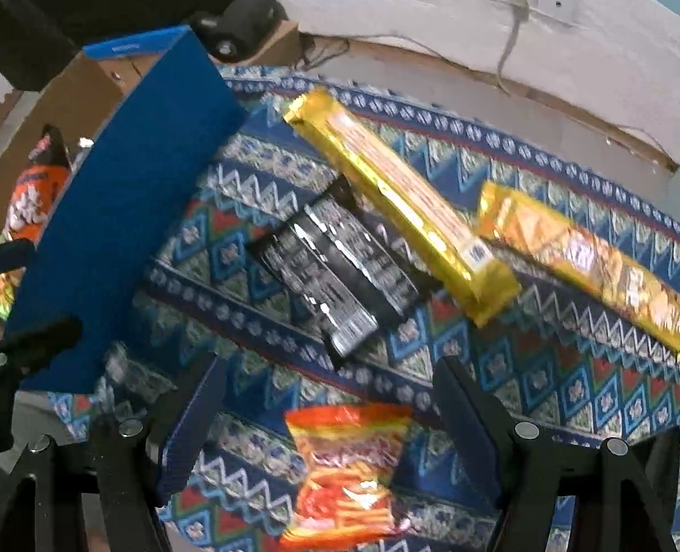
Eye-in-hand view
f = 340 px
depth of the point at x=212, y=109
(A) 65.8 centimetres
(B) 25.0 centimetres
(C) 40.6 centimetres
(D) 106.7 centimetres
(B) 25.0 centimetres
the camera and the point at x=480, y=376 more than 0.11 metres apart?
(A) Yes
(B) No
(A) Yes
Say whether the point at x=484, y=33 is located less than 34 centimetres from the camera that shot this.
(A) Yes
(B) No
(B) No
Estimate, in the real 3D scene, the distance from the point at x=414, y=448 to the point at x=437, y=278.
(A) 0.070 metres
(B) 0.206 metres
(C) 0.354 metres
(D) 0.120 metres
(D) 0.120 metres
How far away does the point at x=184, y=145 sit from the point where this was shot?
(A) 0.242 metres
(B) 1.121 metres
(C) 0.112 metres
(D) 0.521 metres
(A) 0.242 metres
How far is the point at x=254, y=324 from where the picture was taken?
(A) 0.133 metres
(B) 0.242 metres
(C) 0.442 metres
(B) 0.242 metres
